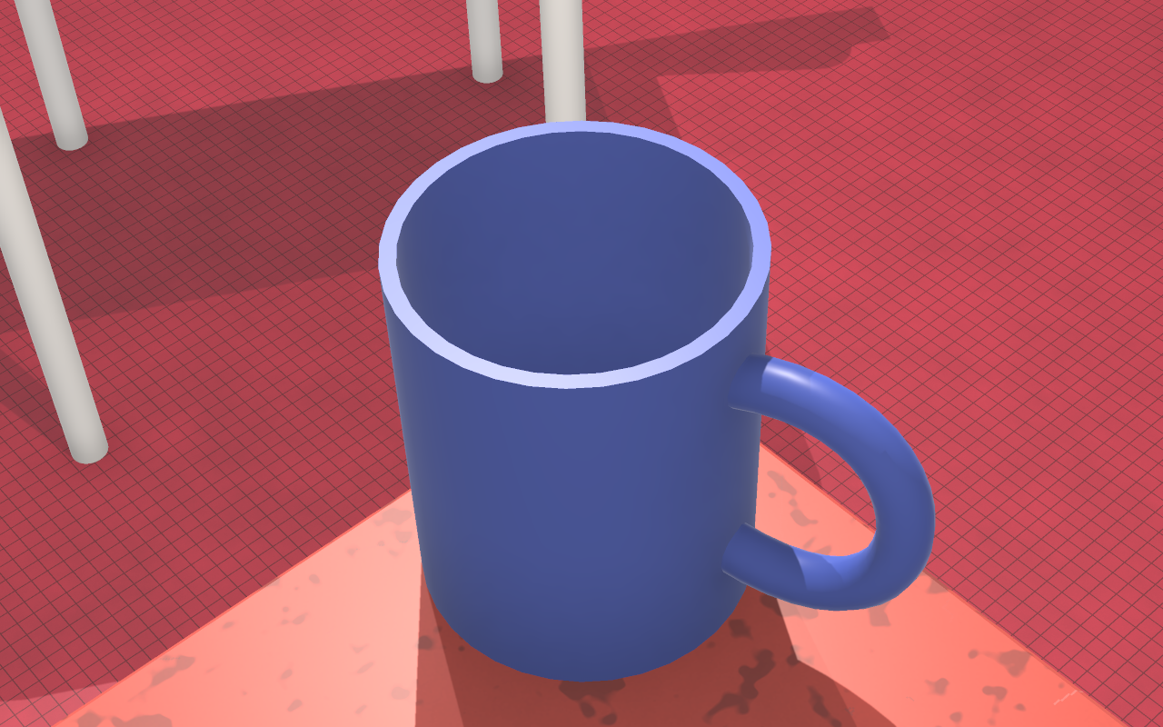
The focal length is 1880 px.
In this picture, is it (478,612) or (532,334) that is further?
(532,334)

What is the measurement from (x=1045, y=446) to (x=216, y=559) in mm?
617

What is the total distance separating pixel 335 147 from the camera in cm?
167.4

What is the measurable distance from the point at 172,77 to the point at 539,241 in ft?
4.80

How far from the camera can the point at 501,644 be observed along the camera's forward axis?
35.1cm

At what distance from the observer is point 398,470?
55.54 inches

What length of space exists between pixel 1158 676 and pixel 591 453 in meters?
1.05

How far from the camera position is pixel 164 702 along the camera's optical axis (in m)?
0.35

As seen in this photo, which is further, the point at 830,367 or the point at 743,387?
the point at 830,367

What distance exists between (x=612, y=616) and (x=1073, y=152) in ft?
4.55

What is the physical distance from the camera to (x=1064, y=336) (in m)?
1.49

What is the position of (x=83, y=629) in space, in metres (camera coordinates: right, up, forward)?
(-0.349, -0.186, 1.318)

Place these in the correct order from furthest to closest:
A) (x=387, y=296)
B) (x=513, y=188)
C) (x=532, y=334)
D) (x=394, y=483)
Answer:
(x=394, y=483) → (x=532, y=334) → (x=513, y=188) → (x=387, y=296)

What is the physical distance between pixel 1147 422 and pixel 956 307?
0.18 m

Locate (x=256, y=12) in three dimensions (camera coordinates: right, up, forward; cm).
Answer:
(-31.4, 33.9, 181.9)

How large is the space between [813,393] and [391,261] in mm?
74

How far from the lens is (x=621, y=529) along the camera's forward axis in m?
0.32

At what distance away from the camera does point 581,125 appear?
0.34m

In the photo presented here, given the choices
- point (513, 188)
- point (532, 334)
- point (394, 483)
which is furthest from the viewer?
point (394, 483)

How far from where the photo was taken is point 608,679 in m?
0.35

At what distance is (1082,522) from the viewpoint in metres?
1.36

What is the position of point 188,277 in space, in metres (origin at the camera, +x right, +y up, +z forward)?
(-0.326, 0.071, 1.563)
